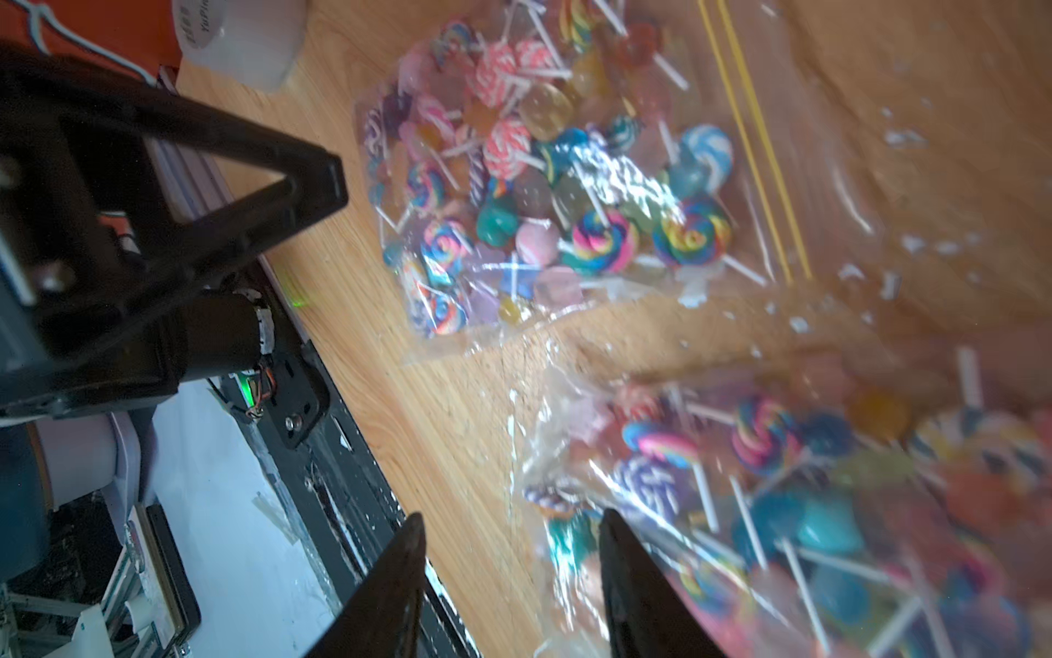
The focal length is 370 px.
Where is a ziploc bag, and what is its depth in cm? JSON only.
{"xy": [600, 152], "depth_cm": 15.7}
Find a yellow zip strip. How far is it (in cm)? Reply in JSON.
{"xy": [732, 35], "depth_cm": 14.1}
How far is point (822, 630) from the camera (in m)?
0.121
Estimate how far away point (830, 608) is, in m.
0.119
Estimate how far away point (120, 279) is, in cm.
9.9
